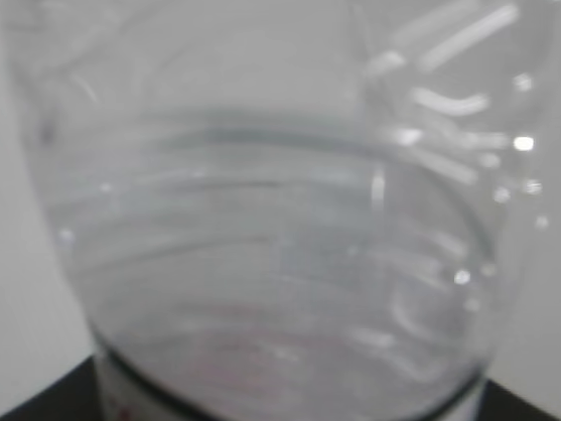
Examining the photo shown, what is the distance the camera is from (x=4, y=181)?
1.012ft

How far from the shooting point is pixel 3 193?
30.4 cm

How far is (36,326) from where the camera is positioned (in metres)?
0.297

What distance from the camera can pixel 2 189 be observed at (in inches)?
11.99

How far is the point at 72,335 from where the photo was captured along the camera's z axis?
0.321m

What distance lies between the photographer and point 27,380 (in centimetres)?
27.9
